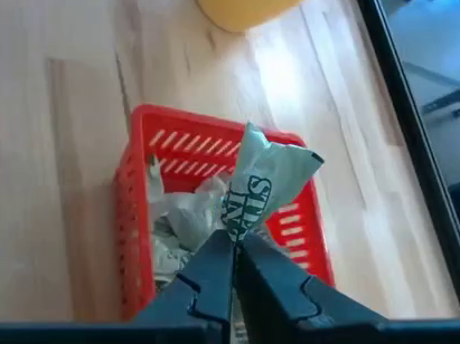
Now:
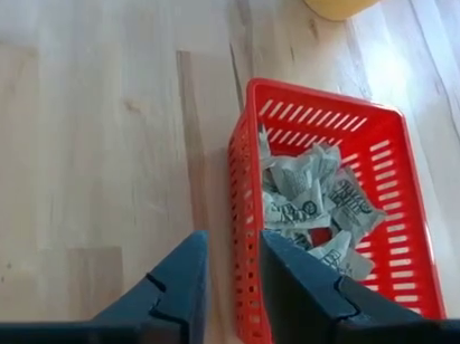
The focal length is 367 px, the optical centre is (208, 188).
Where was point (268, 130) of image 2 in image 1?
[160, 161]
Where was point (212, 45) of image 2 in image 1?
[93, 52]
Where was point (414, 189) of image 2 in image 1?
[318, 229]
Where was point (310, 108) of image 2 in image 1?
[208, 138]
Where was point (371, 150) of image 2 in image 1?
hidden
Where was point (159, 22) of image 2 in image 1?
[22, 20]
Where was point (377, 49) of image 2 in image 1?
[274, 64]
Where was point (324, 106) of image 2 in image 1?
[223, 136]
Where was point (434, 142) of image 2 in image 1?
[328, 162]
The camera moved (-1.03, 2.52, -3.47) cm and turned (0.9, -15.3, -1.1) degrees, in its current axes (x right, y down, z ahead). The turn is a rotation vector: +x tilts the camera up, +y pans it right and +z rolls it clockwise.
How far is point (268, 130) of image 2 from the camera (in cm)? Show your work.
Same point in image 1: (160, 161)
Lens distortion: small
Without the rotation = (160, 161) rotated by (-0.9, 15.3, 1.1) degrees = (259, 167)
Parallax in y = 167 - 130 = 37 px
Pixels from centre = 167 - 188 = -21 px
Depth = (focal length × move down - pixels from centre × move ahead) / parallax = (367 × 2.52 - (-21) × (-3.47)) / 37 = (924.84 - 72.87) / 37 = 851.97 / 37 = 23.0 cm
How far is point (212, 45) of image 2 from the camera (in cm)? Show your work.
Same point in image 1: (93, 52)
Lens distortion: small
Without the rotation = (93, 52) rotated by (-0.9, 15.3, 1.1) degrees = (197, 63)
Parallax in y = 63 - 45 = 18 px
Pixels from centre = 63 - 188 = -125 px
Depth = (focal length × move down - pixels from centre × move ahead) / parallax = (367 × 2.52 - (-125) × (-3.47)) / 18 = (924.84 - 433.75) / 18 = 491.09 / 18 = 27.3 cm
